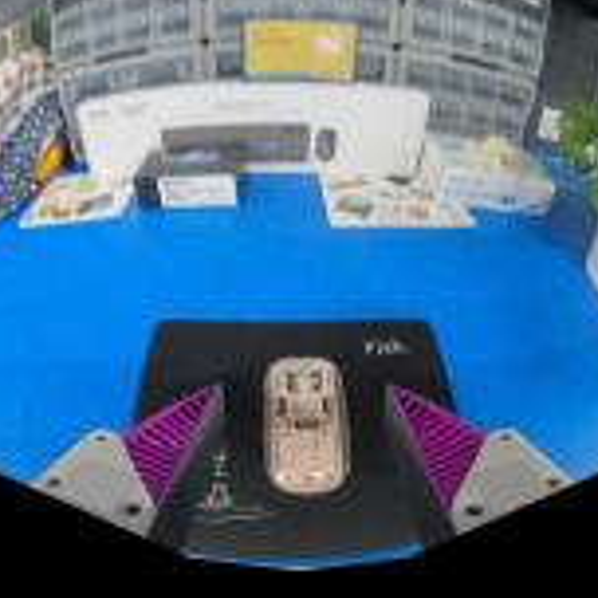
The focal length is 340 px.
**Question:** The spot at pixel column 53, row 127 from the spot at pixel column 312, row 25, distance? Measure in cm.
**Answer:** 48.6 centimeters

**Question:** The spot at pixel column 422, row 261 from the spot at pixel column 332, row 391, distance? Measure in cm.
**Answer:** 20.9 centimeters

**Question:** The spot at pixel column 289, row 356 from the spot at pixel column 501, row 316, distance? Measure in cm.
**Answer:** 22.9 centimeters

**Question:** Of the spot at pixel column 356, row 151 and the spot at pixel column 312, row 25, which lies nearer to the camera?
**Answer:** the spot at pixel column 312, row 25

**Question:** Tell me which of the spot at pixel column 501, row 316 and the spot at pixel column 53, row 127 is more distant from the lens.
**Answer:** the spot at pixel column 53, row 127

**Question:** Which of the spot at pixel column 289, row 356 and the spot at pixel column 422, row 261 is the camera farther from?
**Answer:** the spot at pixel column 422, row 261

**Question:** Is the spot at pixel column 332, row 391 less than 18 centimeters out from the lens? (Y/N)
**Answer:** N

